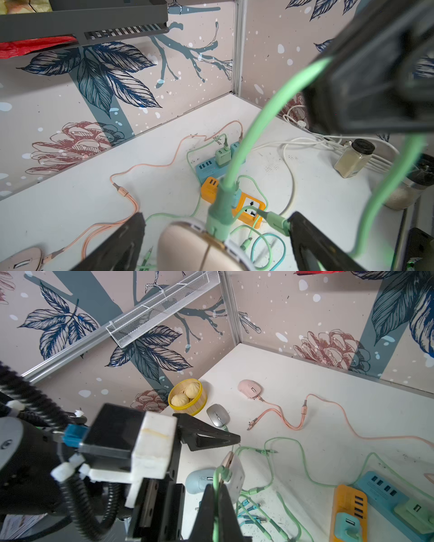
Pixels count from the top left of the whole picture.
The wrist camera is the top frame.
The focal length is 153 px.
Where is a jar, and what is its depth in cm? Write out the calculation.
Position in the image: (353, 159)
Endpoints: (341, 176), (366, 141)
Size in the image = sqrt((366 - 341)^2 + (176 - 141)^2) = 43 px
Actual size ≈ 11.1 cm
Depth = focal length * actual size / size in the image = 153 * 11.1 / 43 = 39.5 cm
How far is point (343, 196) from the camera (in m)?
0.40
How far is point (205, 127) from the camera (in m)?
0.62
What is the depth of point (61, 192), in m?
0.42
